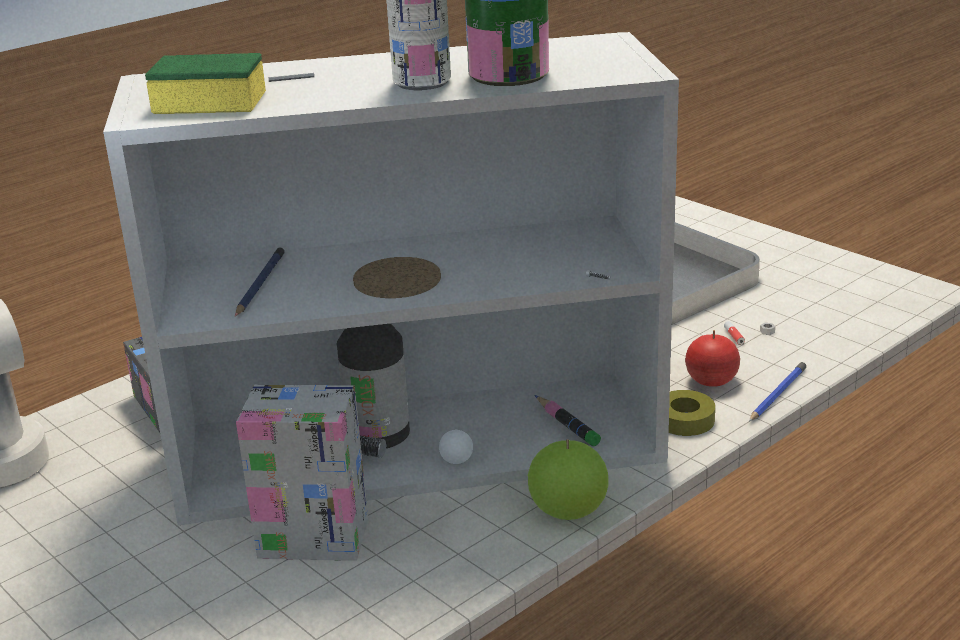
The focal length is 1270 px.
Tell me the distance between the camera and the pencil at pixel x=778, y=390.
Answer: 1.4 m
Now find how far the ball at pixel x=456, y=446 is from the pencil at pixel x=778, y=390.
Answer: 0.4 m
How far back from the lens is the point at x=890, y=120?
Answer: 4.3 m
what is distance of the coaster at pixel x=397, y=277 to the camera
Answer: 1.2 m
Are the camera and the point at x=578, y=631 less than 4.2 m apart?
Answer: yes
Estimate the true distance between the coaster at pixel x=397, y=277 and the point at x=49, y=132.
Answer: 3.7 m
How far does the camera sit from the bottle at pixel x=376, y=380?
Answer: 1.3 m
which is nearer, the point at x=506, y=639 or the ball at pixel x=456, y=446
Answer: the ball at pixel x=456, y=446
